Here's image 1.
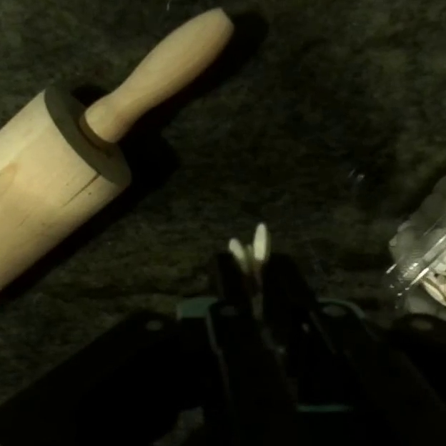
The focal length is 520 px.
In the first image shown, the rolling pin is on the left.
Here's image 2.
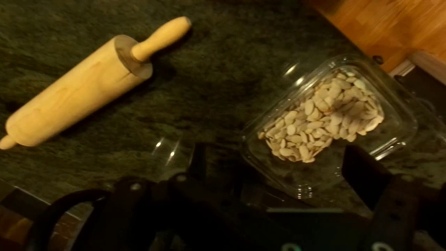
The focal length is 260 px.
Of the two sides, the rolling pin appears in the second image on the left.
